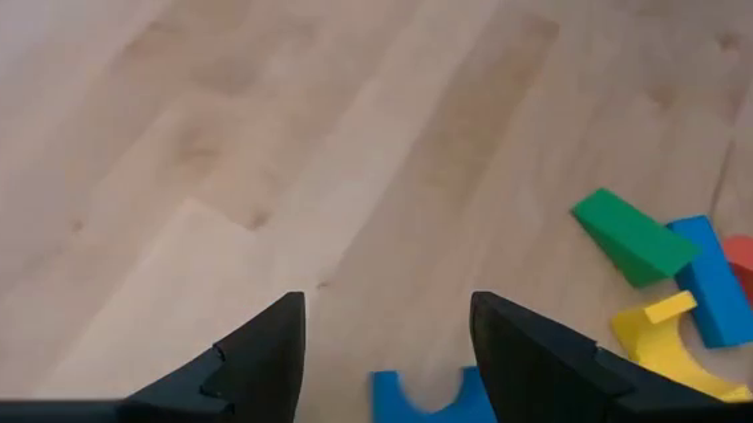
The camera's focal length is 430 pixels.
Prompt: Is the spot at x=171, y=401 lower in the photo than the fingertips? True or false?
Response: true

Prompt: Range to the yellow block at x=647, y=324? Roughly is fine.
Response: 22 cm

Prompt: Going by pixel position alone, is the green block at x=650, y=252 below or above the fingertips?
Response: above

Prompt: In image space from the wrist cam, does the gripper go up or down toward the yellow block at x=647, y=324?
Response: down

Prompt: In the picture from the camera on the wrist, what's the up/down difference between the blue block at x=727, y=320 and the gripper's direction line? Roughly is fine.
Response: down by 7 cm

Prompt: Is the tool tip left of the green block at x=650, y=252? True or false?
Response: true

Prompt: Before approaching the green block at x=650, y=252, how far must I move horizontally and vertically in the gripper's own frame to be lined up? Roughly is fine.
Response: right by 16 cm / down by 3 cm

